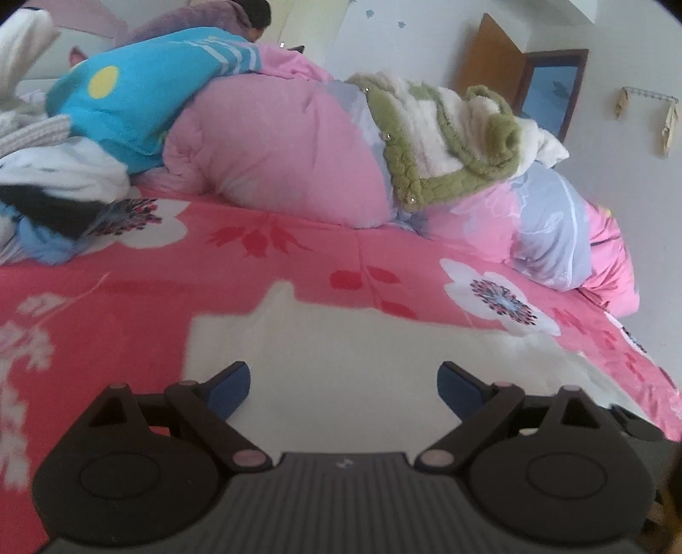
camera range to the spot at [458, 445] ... 2.5 inches.
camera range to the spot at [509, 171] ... 19.3 inches.
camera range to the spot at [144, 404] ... 3.1 inches.
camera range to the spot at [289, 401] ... 8.0 inches.
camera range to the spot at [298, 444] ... 6.9 inches.
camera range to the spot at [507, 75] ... 75.6 inches.
